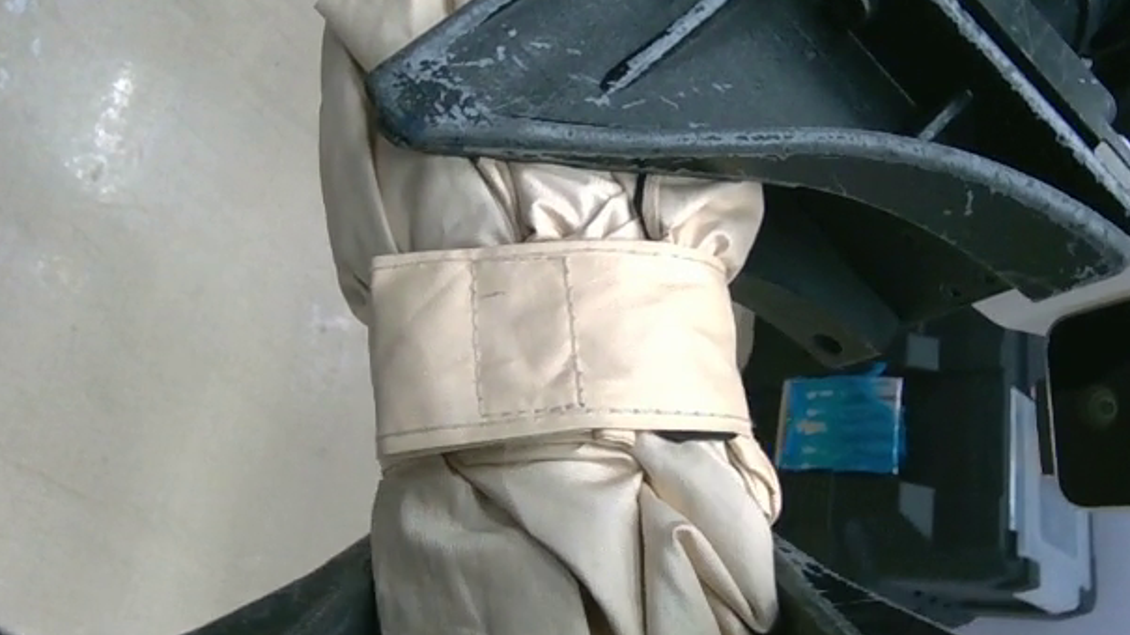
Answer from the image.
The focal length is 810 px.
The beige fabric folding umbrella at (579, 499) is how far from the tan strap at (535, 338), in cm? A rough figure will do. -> It's about 2 cm.
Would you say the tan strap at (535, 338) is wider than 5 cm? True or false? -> false
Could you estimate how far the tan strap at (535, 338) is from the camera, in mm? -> 109 mm, roughly.
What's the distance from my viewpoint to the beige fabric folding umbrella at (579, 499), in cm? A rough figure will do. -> The beige fabric folding umbrella at (579, 499) sits about 10 cm away.
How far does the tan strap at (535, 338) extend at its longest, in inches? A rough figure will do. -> 2 in.
